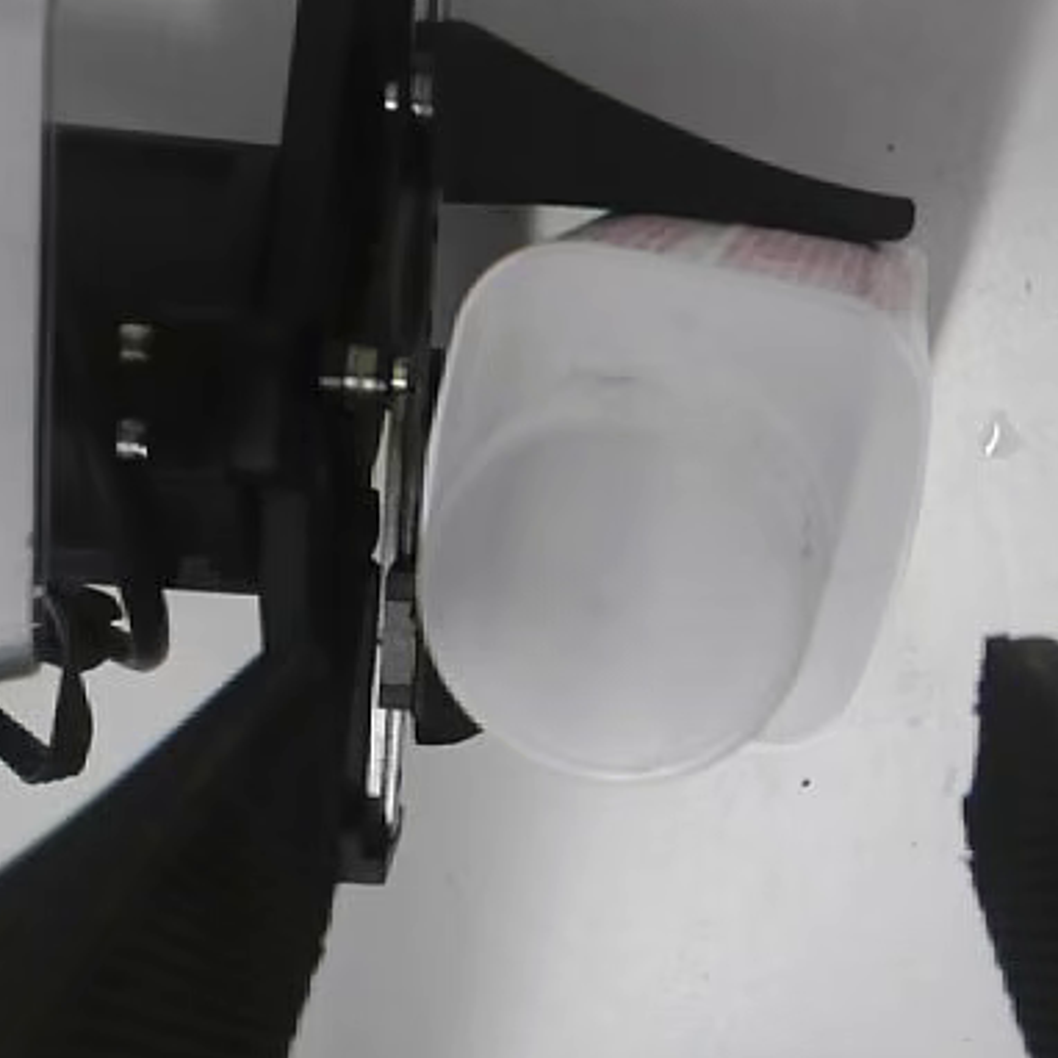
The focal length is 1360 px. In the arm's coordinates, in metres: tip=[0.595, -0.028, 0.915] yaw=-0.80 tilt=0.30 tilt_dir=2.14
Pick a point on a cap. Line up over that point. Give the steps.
Cap: at (624, 574)
Spot straight below the gripper: (687, 687)
Error right in the image ~ -0.007 m
Error up in the image ~ 0.010 m
Image right, in the arm's axes = (cos(yaw), sin(yaw)) = (cos(-0.80), sin(-0.80)) = (0.697, -0.717)
Image up, in the arm's axes = (-sin(yaw), cos(yaw)) = (0.717, 0.697)
Move = error right * image right + error up * image up = -0.007 * (0.697, -0.717) + 0.010 * (0.717, 0.697) = (0.002, 0.012) m
Goal = tip + move = (0.595, -0.028) + (0.002, 0.012) = (0.597, -0.016) m
Length of the move = sqrt(0.002**2 + 0.012**2) = 0.012 m
Lined up already (within 0.02 m)? 0.012 < 0.02, so yes
